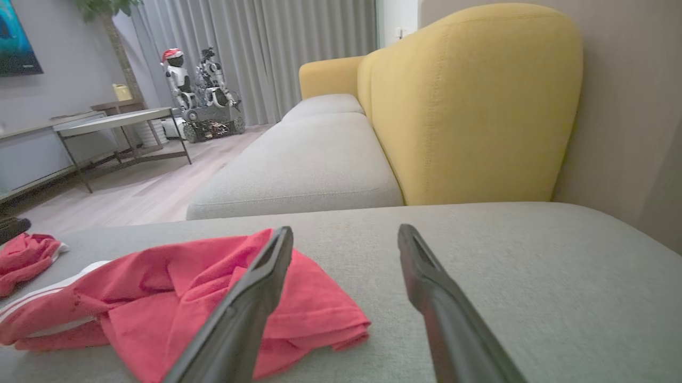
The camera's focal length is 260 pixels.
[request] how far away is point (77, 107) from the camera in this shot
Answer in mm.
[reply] Roughly 2386 mm.
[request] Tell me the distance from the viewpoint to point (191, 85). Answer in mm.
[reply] Somewhere near 3262 mm.
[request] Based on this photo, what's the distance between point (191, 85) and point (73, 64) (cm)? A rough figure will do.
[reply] It's about 115 cm.
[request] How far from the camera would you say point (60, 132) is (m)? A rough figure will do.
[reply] Maybe 1.67 m.
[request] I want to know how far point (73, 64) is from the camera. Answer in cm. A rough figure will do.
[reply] 235 cm from the camera.
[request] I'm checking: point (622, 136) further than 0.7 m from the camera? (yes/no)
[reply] No.
